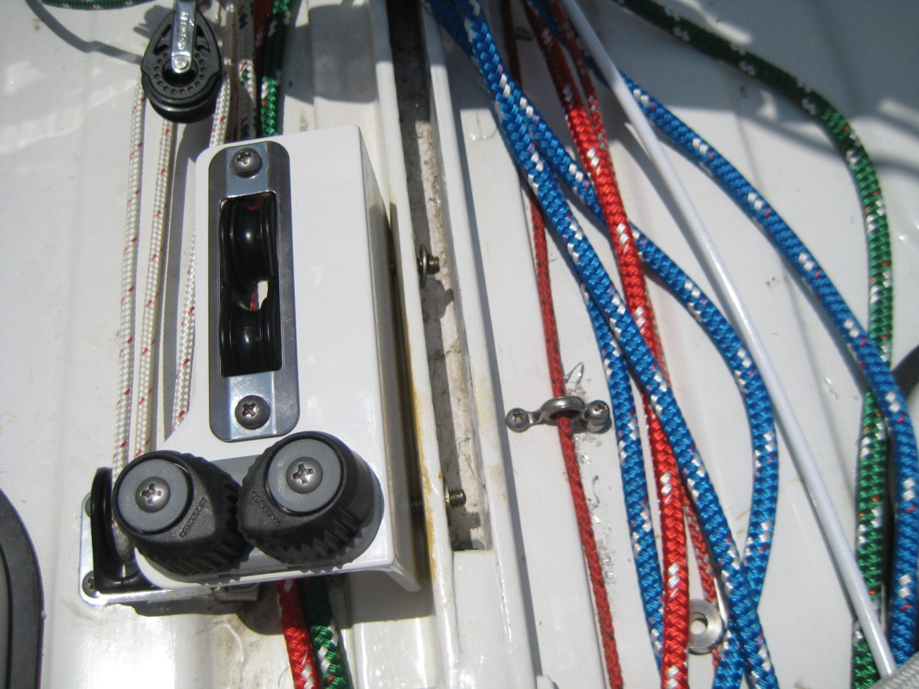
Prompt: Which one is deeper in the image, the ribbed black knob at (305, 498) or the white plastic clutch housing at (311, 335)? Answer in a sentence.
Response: Looking at the white plastic clutch housing at (311, 335) and the ribbed black knob at (305, 498), the one further back is the white plastic clutch housing.

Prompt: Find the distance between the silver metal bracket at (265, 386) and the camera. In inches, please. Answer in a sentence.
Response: The scene depth at the silver metal bracket at (265, 386) is 10.0 in.

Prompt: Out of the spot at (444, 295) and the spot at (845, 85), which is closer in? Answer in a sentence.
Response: Between the spot at (444, 295) and the spot at (845, 85), the lens is nearest to the spot at (444, 295).

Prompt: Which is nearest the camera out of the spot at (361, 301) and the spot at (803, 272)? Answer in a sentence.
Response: Of the spot at (803, 272) and the spot at (361, 301), the one nearer the lens is the spot at (361, 301).

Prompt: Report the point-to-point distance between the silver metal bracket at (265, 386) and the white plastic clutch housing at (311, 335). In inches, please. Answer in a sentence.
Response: Between the silver metal bracket at (265, 386) and the white plastic clutch housing at (311, 335), the distance is 0.7 in.

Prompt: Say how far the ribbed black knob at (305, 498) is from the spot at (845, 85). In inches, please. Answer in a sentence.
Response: distance from the ribbed black knob at (305, 498) to the spot at (845, 85) is roughly 10.6 in

